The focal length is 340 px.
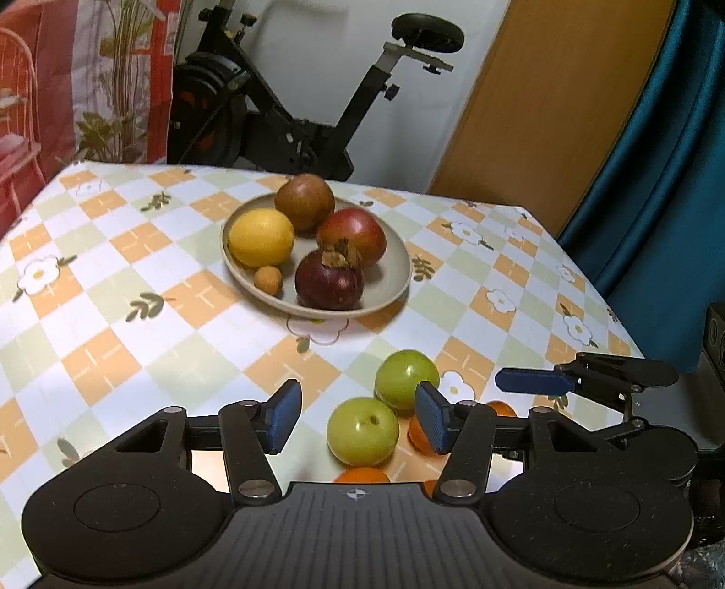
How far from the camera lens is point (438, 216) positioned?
505 mm

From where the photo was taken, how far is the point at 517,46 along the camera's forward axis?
45.7 centimetres

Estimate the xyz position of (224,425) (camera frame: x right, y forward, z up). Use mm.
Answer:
(-38, 84, -36)

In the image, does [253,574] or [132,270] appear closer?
[253,574]

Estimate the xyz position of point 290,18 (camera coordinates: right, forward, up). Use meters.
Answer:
(-0.261, 0.943, 1.032)

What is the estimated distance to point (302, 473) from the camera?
0.654 feet

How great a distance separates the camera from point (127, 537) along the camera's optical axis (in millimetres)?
37

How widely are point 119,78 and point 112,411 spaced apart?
916 millimetres

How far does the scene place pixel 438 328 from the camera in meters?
0.332

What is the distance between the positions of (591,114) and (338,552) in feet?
2.464

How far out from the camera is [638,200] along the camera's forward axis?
0.520 m

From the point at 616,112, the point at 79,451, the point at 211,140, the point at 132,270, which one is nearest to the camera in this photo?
the point at 79,451

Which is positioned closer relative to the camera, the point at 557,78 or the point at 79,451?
the point at 79,451

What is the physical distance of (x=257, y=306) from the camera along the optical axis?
0.288 metres

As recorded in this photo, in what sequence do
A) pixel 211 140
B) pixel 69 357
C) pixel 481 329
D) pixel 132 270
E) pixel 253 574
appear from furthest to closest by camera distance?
1. pixel 211 140
2. pixel 481 329
3. pixel 132 270
4. pixel 69 357
5. pixel 253 574

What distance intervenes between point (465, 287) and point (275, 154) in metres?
0.903

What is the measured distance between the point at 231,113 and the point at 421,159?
71.4cm

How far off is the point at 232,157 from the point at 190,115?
0.229 m

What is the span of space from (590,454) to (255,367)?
0.753 ft

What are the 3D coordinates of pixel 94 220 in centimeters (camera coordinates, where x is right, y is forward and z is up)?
(-30.7, 29.8, 8.9)

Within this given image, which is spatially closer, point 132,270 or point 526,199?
point 132,270

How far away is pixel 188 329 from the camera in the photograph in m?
0.250

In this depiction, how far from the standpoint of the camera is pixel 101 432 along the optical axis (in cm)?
16.8
